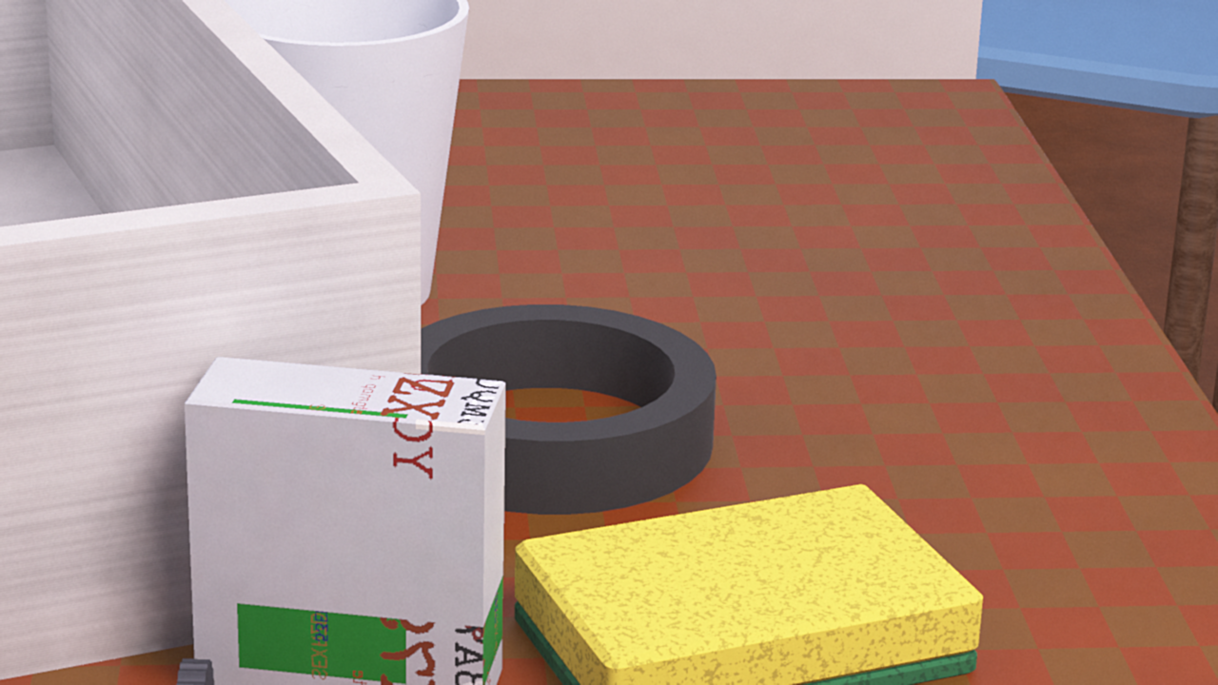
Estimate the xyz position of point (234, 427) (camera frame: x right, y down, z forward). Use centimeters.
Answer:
(-9.2, 2.1, 66.7)

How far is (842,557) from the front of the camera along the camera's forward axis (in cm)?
72.8

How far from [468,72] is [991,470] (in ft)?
1.593

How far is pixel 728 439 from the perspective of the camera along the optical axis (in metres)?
0.848

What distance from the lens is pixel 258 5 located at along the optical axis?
36.71 inches

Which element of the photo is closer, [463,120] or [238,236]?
[238,236]

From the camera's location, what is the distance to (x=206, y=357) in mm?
694

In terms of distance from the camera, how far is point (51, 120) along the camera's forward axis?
1.062 metres

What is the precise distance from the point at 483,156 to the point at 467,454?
42.8 centimetres

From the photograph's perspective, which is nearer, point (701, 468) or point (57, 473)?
point (57, 473)

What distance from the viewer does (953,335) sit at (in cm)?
92.7

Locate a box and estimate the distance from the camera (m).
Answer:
[345,525], 0.673 m

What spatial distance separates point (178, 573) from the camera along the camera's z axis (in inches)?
28.14

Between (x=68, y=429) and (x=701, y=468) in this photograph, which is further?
(x=701, y=468)

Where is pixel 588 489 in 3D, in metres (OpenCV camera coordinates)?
(-0.006, 0.043, 0.797)

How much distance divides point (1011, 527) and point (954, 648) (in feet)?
0.302

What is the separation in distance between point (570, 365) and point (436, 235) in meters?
0.088

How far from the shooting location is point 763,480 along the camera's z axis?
822 millimetres
